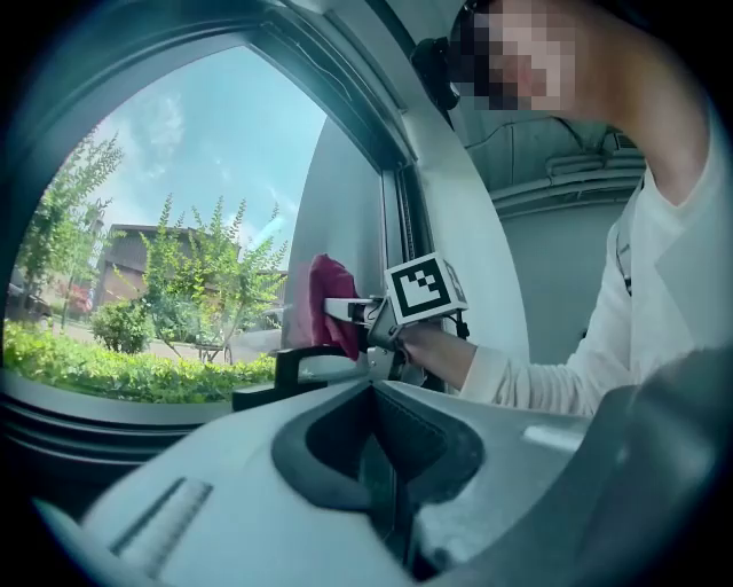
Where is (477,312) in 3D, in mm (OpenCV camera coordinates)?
(298, 50, 423)

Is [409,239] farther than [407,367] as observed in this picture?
Yes

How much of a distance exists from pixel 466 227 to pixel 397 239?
0.223 m

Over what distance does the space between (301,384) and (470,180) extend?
742 mm

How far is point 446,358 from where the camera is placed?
183 millimetres

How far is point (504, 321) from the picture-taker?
375 millimetres

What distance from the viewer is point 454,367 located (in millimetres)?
179

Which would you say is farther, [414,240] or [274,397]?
[414,240]

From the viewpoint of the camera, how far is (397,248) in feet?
1.698

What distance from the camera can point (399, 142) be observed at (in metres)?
0.526

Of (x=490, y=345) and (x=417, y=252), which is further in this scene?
(x=417, y=252)

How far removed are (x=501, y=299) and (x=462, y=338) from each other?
310 millimetres

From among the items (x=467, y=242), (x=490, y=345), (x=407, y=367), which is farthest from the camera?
(x=467, y=242)

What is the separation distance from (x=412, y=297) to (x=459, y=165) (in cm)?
68.3

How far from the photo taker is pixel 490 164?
1.369 metres

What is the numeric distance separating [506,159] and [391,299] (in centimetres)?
232.5

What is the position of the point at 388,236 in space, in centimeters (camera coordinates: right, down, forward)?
(7.0, -18.7, 54.8)

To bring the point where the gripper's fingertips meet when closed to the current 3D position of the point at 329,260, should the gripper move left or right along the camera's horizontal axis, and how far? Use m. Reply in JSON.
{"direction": "left", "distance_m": 0.072}

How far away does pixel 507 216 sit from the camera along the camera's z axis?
1.658 metres

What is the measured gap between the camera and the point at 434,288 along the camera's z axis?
0.165 metres

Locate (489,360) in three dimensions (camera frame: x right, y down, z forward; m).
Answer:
(0.143, 0.078, 0.171)

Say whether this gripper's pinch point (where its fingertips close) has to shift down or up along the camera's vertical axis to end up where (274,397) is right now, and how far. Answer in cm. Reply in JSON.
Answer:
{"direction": "down", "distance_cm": 5.9}

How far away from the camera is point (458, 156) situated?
1.752 feet

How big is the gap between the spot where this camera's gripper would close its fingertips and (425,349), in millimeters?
100

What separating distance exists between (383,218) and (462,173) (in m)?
0.349

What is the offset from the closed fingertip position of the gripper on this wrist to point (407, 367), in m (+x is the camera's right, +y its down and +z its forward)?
(0.043, 0.040, 0.098)

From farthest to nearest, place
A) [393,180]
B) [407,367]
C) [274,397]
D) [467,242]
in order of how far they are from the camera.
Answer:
[393,180] → [467,242] → [407,367] → [274,397]
